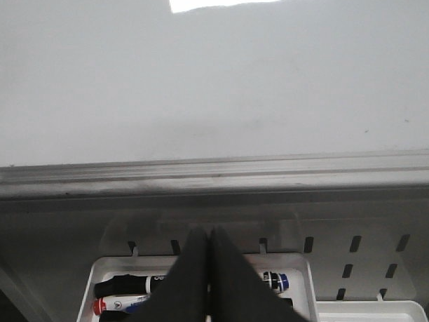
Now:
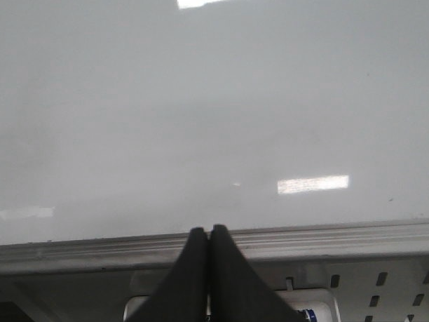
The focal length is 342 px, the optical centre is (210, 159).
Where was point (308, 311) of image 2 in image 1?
[280, 275]
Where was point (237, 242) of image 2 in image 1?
[210, 170]
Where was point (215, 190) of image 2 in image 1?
[190, 117]
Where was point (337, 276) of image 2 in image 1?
[311, 239]
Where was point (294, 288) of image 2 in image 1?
[267, 252]
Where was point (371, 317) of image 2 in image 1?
[343, 290]
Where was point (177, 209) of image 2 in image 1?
[150, 135]
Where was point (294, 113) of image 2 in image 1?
[274, 40]
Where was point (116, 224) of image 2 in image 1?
[84, 150]
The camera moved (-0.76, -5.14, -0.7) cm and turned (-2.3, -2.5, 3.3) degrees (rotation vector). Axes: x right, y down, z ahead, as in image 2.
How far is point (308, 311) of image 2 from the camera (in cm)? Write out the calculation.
Same point in image 1: (280, 275)
Lens distortion: small
Without the rotation = (280, 275) rotated by (2.3, 2.5, -3.3) degrees = (301, 256)
Parallax in y = 256 - 311 = -55 px
Pixels from centre = 256 - 159 = 97 px
Depth = (focal length × move down - pixels from centre × move ahead) / parallax = (342 × (-5.14) - 97 × (-0.7)) / (-55) = (-1757.88 - (-67.9)) / (-55) = -1689.98 / (-55) = 30.7 cm
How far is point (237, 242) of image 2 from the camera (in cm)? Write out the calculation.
Same point in image 1: (210, 170)
Lens distortion: small
Without the rotation = (210, 170) rotated by (2.3, 2.5, -3.3) degrees = (225, 156)
Parallax in y = 156 - 242 = -86 px
Pixels from centre = 156 - 159 = -3 px
Depth = (focal length × move down - pixels from centre × move ahead) / parallax = (342 × (-5.14) - (-3) × (-0.7)) / (-86) = (-1757.88 - 2.1) / (-86) = -1759.98 / (-86) = 20.5 cm
